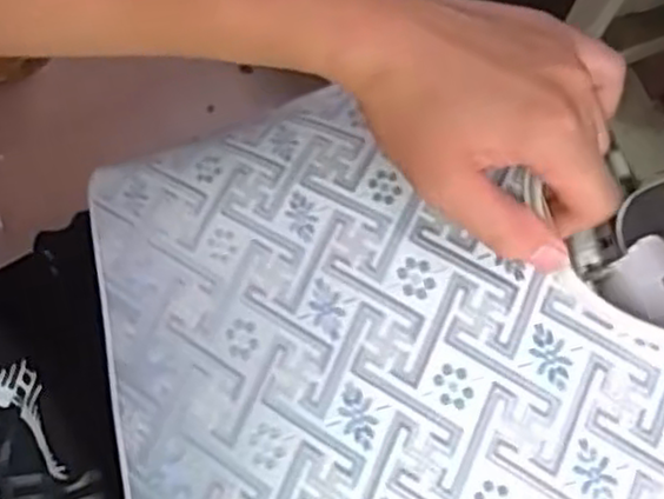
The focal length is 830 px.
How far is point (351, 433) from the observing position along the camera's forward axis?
35.4 cm

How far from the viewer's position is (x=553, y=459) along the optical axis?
345mm

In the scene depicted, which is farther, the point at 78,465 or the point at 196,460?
the point at 78,465

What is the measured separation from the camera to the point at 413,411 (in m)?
0.35

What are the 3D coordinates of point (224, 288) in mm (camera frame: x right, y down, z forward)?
(-51, 19, 395)

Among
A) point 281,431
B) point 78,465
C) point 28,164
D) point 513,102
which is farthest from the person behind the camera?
point 28,164

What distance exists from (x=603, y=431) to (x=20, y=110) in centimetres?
113.0

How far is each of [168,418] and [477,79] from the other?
0.20 m

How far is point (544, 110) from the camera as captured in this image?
0.33m

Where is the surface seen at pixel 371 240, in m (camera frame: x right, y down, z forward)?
(0.018, -0.004, 0.383)

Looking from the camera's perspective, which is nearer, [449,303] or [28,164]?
[449,303]

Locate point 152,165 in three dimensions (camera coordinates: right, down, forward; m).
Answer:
(-0.097, -0.045, 0.443)

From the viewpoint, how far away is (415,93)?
0.33 m

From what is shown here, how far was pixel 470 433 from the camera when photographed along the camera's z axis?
0.35 metres

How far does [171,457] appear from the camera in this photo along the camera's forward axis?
1.216ft

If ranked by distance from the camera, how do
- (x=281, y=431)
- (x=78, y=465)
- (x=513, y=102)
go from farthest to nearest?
(x=78, y=465)
(x=281, y=431)
(x=513, y=102)

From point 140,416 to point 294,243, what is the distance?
0.11 m

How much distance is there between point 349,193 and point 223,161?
7.5 cm

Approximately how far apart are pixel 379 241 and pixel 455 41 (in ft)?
0.32

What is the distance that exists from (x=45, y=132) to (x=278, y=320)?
986 mm

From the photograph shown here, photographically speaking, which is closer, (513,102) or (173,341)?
(513,102)

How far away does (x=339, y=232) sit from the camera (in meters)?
0.39

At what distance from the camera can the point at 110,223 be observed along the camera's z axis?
0.44 meters
